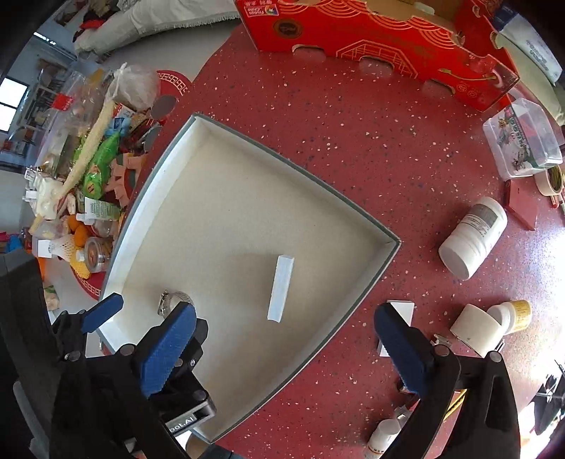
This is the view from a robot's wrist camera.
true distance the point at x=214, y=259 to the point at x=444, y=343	23.7 cm.
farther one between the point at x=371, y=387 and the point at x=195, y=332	The point at x=371, y=387.
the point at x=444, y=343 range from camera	15.3 cm.
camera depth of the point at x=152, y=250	20.5 cm.
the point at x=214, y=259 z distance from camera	19.0 cm.
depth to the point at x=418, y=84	16.0 cm.
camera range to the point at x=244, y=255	18.5 cm.
